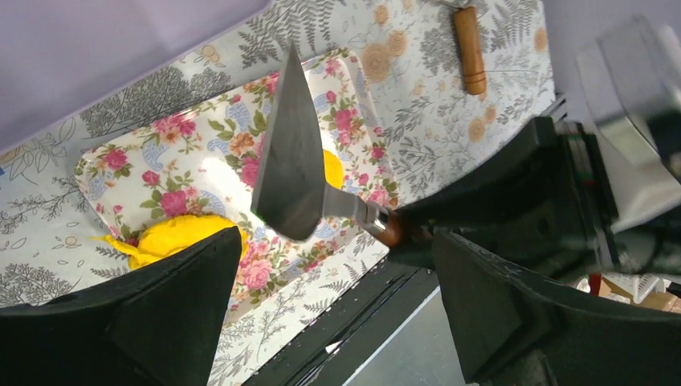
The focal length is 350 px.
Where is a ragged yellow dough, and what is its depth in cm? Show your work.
Pixel: (178, 232)
Opposite edges: (121, 251), (232, 222)
Apparent size = √((232 - 121)² + (251 - 222)²) = 115 px
True size ≈ 9.7 cm
Depth = focal length × true size / apparent size = 350 × 9.7 / 115 = 29.5 cm
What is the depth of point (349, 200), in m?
0.210
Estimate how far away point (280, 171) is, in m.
0.138
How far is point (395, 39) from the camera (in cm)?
42.8
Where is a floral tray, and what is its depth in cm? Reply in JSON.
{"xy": [176, 169], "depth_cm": 31.7}
